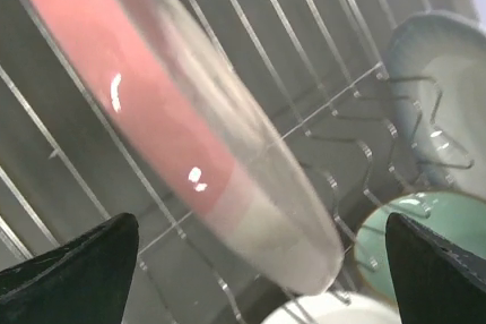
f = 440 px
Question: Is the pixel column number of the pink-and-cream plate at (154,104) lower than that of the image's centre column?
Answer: yes

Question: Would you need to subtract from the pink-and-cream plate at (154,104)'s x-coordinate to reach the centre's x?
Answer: no

